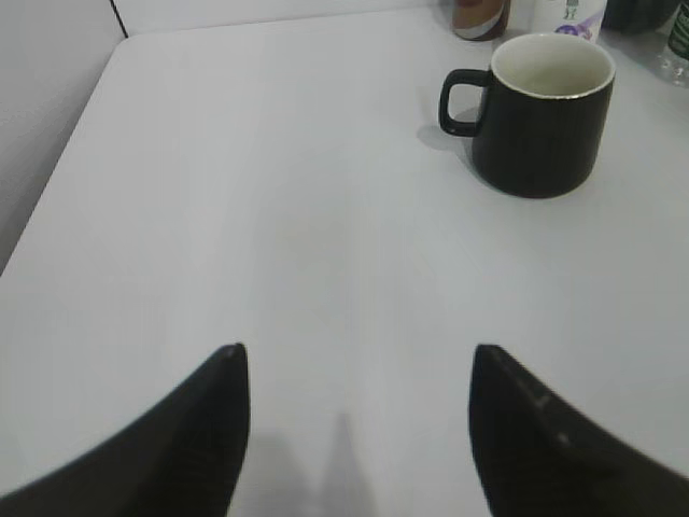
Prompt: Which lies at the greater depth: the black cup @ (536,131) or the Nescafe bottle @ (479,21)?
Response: The Nescafe bottle.

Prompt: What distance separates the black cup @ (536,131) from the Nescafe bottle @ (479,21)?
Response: 22.7cm.

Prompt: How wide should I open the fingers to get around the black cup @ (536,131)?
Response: 11.2cm.

